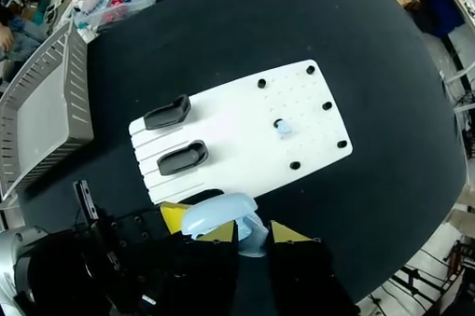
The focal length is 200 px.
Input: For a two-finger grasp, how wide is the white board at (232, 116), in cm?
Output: Approx. 15.9 centimetres.
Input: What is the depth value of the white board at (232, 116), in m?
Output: Approx. 0.259 metres.
